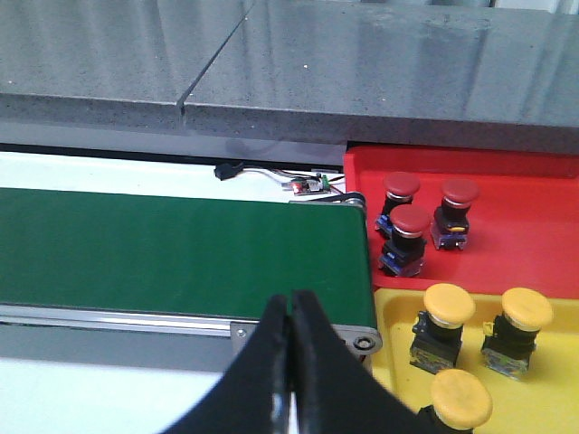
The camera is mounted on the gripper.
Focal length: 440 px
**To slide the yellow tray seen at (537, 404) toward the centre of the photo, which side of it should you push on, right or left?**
Right.

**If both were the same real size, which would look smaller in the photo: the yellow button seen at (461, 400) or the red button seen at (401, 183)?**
The red button.

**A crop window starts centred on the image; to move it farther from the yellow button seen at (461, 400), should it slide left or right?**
Left.

